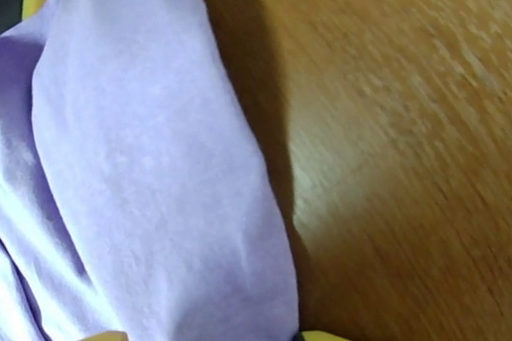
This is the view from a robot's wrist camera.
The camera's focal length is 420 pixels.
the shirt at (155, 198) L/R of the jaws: Left.
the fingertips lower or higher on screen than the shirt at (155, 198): Lower.
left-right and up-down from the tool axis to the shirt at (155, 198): Left 0.8 inches; up 1.0 inches.
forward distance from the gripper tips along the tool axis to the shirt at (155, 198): 0.9 inches.
